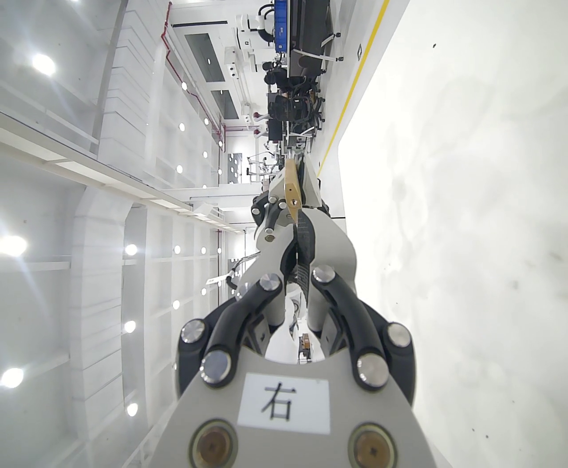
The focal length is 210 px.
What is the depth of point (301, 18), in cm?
211.8
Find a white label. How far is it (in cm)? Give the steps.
Position in the image: (275, 402)
Endpoints: (241, 399), (329, 407)
Size in the image = √((329 − 241)² + (407 − 399)²) = 88 px
Real size ≈ 2.2 cm
Depth = focal length × real size ÷ size in the image = 210 × 2.2 ÷ 88 = 5.3 cm
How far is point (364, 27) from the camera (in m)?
1.693
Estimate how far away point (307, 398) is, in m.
0.052
